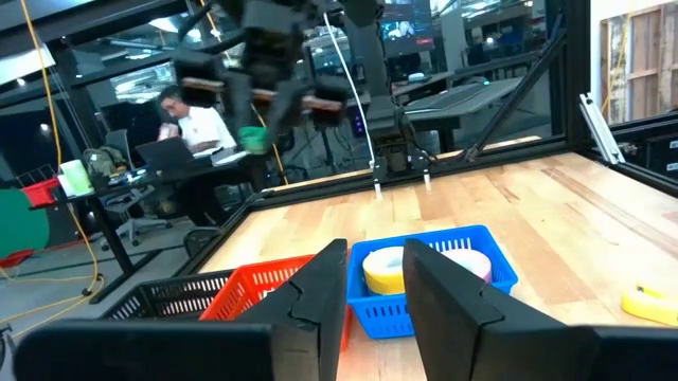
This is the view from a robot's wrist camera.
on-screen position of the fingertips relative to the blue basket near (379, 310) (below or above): Above.
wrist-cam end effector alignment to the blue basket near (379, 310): Right 2.3 cm, down 15.1 cm.
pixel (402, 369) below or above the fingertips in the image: Below.
